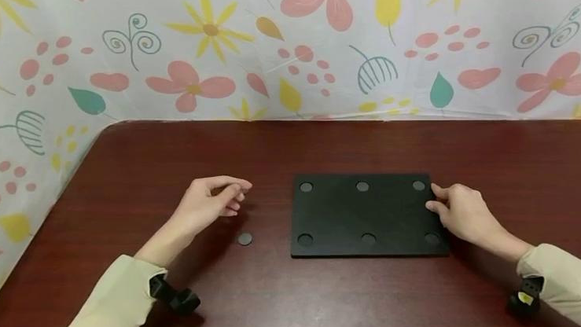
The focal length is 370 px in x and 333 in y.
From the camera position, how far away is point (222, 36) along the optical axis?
553mm

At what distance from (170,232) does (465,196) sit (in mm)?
378

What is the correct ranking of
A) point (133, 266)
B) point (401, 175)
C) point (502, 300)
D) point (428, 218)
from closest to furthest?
point (133, 266) → point (502, 300) → point (428, 218) → point (401, 175)

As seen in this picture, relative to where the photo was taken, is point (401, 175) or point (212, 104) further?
point (212, 104)

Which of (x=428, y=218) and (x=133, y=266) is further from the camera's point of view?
(x=428, y=218)

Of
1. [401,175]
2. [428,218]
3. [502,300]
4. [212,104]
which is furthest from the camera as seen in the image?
[212,104]

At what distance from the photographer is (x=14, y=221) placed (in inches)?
20.94

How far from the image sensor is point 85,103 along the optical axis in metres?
0.70

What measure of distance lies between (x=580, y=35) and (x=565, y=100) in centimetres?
15.8

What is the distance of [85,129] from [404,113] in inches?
23.40

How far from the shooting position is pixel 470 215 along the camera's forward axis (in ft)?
1.53

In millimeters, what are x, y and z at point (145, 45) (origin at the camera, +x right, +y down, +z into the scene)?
(-228, -207, 587)

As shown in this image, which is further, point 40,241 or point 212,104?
point 212,104

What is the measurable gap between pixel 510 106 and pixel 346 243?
0.42 metres

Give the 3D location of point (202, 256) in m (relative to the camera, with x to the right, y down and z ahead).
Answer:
(-0.124, 0.146, 0.559)

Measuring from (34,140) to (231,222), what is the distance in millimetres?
329

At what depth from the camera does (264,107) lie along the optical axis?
0.70 metres

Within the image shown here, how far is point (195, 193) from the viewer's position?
1.653ft

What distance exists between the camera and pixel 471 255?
51.8cm

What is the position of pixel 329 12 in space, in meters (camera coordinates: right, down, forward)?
(0.056, -0.242, 0.517)

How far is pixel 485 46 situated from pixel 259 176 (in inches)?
17.08

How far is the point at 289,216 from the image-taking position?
579 millimetres

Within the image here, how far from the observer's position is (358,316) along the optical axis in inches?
18.83
